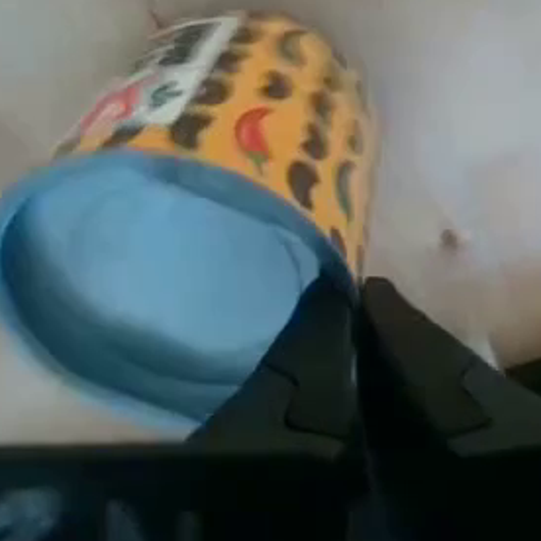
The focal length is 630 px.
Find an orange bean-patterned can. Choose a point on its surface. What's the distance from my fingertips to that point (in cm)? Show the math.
Where the fingertips would meet: at (359, 310), depth ≈ 10.9 cm
Orange bean-patterned can: at (163, 238), depth ≈ 12.7 cm
Ahead = object depth − fingertip depth = 12.7 − 10.9 = 1.8 cm
Right of the fingertips ≈ -3.7 cm
Down from the fingertips ≈ -1.1 cm
Distance = √(ahead² + right² + down²) = √(1.8² + (-3.7)² + (-1.1)²) = 4.3 cm
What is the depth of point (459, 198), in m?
0.163
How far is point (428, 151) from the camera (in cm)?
15.5
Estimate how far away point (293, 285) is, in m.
0.128
